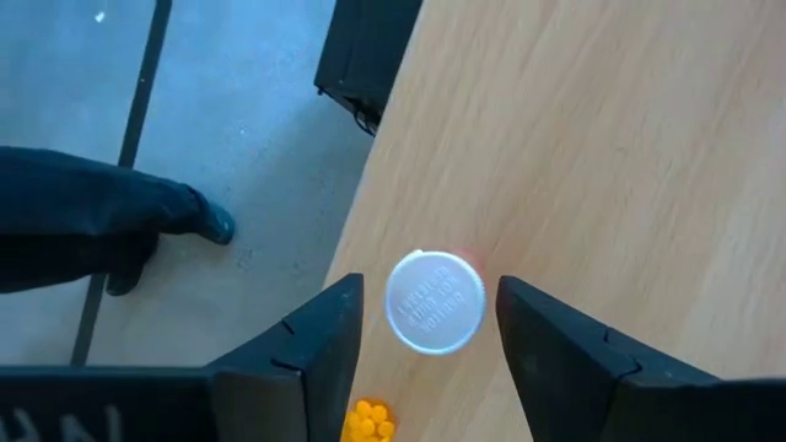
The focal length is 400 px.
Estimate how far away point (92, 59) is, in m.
1.49
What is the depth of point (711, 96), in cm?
14.1
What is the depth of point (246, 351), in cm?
6.4
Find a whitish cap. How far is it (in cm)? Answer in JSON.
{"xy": [435, 306], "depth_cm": 9.9}
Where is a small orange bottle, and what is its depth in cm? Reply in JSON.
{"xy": [370, 421], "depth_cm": 16.7}
